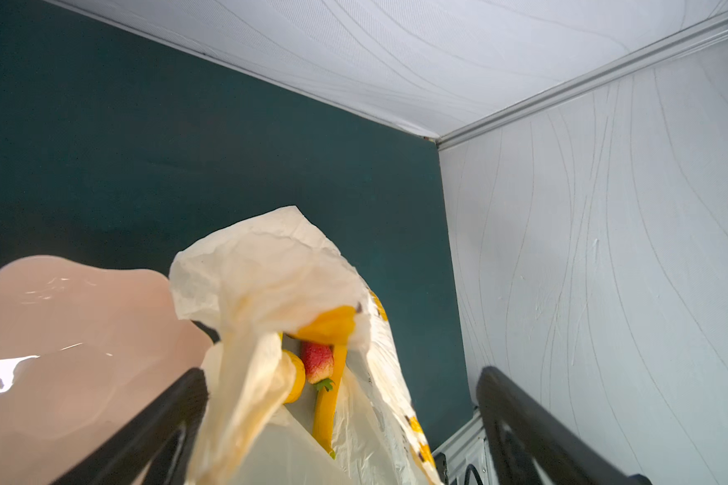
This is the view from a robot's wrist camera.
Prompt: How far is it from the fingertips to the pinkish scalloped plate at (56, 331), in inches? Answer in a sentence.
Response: Measured from the fingertips, the pinkish scalloped plate at (56, 331) is 13.4 inches away.

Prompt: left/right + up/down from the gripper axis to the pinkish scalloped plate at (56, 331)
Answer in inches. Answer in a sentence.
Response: To center the pinkish scalloped plate at (56, 331) on the tool axis, the gripper moves 11.2 inches to the left and 4.7 inches down.

